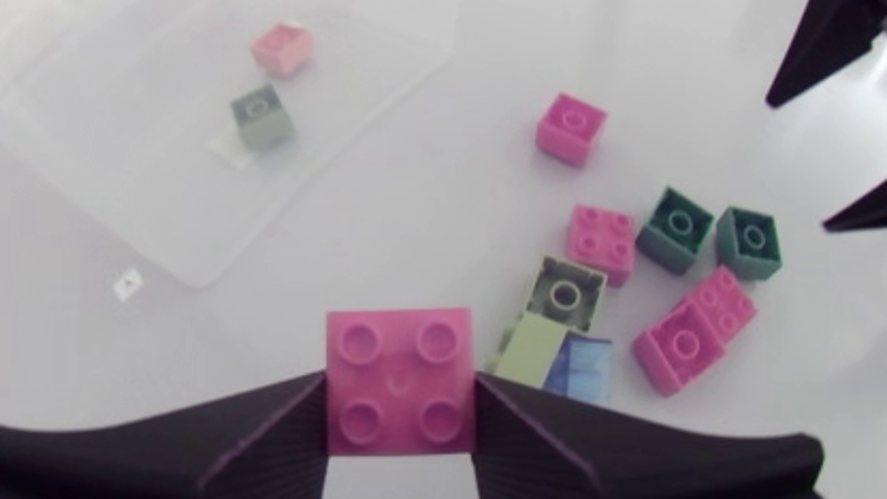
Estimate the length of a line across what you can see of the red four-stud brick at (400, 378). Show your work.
True span ≈ 3.1 cm
Endpoints: (400, 310), (400, 453)
Span in the image = 453 − 310 = 143 px
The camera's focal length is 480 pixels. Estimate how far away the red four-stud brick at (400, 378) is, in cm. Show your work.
Depth = focal length × true span / span in the image = 480 × 3.1 / 143 = 10.4 cm
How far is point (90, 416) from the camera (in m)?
0.213
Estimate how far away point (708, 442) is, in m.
0.051
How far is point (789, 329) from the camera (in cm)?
19.7
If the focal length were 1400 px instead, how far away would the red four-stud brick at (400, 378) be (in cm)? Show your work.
Depth = focal length × true span / span in the image = 1400 × 3.1 / 143 = 30.3 cm
